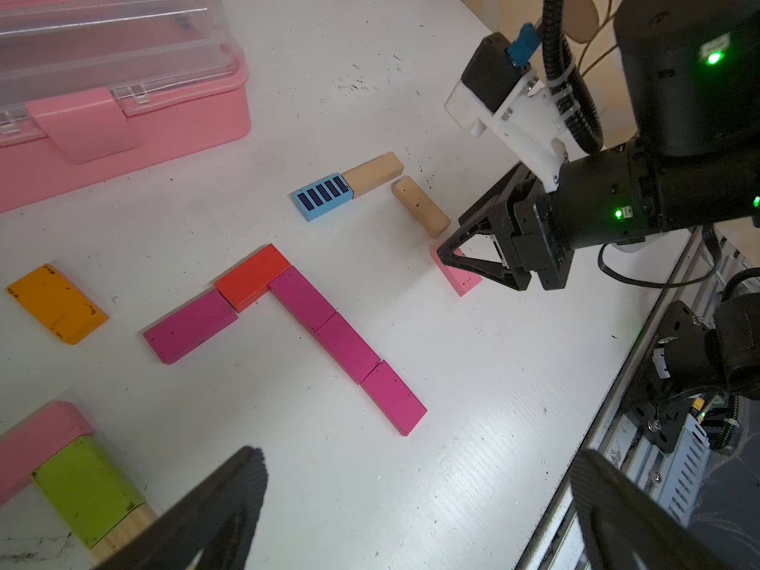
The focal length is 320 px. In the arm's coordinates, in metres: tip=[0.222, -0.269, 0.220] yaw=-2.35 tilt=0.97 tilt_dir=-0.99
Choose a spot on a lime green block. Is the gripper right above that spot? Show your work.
Lime green block: pixel (90, 493)
Where the gripper would land: (351, 459)
Offset right in the image: about -0.166 m
Offset up in the image: about -0.018 m
Image right, in the arm's axes = (cos(yaw), sin(yaw)) = (cos(-2.35), sin(-2.35)) = (-0.703, -0.711)
Image up, in the arm's axes = (-sin(yaw), cos(yaw)) = (0.711, -0.703)
Move = offset right * image right + offset up * image up = -0.166 * (-0.703, -0.711) + (-0.018) * (0.711, -0.703) = (0.104, 0.131) m
Target = tip + move = (0.222, -0.269) + (0.104, 0.131) = (0.326, -0.138) m
Length of the move = sqrt(0.104^2 + 0.131^2) = 0.167 m
Lined up (within 0.02 m)? 0.167 >= 0.02, so no
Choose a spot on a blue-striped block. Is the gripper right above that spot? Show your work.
Blue-striped block: pixel (328, 193)
Where the gripper would land: (351, 459)
Offset right in the image: about -0.049 m
Offset up in the image: about 0.237 m
Image right, in the arm's axes = (cos(yaw), sin(yaw)) = (cos(-2.35), sin(-2.35)) = (-0.703, -0.711)
Image up, in the arm's axes = (-sin(yaw), cos(yaw)) = (0.711, -0.703)
Move = offset right * image right + offset up * image up = -0.049 * (-0.703, -0.711) + 0.237 * (0.711, -0.703) = (0.203, -0.132) m
Target = tip + move = (0.222, -0.269) + (0.203, -0.132) = (0.425, -0.401) m
Length of the move = sqrt(0.203^2 + (-0.132)^2) = 0.242 m
Lined up (within 0.02 m)? 0.242 >= 0.02, so no
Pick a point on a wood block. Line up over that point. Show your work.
Wood block: pixel (43, 291)
Where the gripper would land: (351, 459)
Offset right in the image: about -0.239 m
Offset up in the image: about 0.105 m
Image right, in the arm's axes = (cos(yaw), sin(yaw)) = (cos(-2.35), sin(-2.35)) = (-0.703, -0.711)
Image up, in the arm's axes = (-sin(yaw), cos(yaw)) = (0.711, -0.703)
Move = offset right * image right + offset up * image up = -0.239 * (-0.703, -0.711) + 0.105 * (0.711, -0.703) = (0.243, 0.096) m
Target = tip + move = (0.222, -0.269) + (0.243, 0.096) = (0.465, -0.173) m
Length of the move = sqrt(0.243^2 + 0.096^2) = 0.261 m
Lined up before moving (within 0.02 m)? 0.261 >= 0.02, so no
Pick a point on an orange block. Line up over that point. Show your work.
Orange block: pixel (242, 286)
Where the gripper would land: (351, 459)
Offset right in the image: about -0.107 m
Offset up in the image: about 0.127 m
Image right, in the arm's axes = (cos(yaw), sin(yaw)) = (cos(-2.35), sin(-2.35)) = (-0.703, -0.711)
Image up, in the arm's axes = (-sin(yaw), cos(yaw)) = (0.711, -0.703)
Move = offset right * image right + offset up * image up = -0.107 * (-0.703, -0.711) + 0.127 * (0.711, -0.703) = (0.166, -0.013) m
Target = tip + move = (0.222, -0.269) + (0.166, -0.013) = (0.388, -0.282) m
Length of the move = sqrt(0.166^2 + (-0.013)^2) = 0.167 m
Lined up before moving (within 0.02 m)? 0.167 >= 0.02, so no
